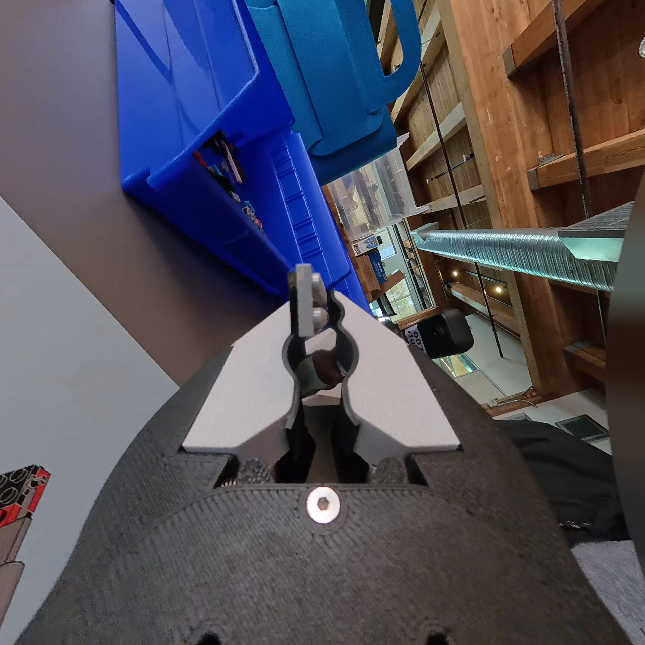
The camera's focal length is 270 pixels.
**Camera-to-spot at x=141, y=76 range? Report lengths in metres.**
around 0.177 metres

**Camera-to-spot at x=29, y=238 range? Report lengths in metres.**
around 0.103 metres

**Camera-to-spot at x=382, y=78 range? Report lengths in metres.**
around 0.442 metres

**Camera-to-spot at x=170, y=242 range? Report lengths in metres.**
around 0.185 metres

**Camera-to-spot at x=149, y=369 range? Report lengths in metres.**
around 0.131 metres

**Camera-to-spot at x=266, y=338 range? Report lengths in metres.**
around 0.100 metres

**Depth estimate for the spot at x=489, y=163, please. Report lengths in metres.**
around 3.186 metres

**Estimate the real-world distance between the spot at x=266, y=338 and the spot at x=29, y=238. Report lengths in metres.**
around 0.098 metres

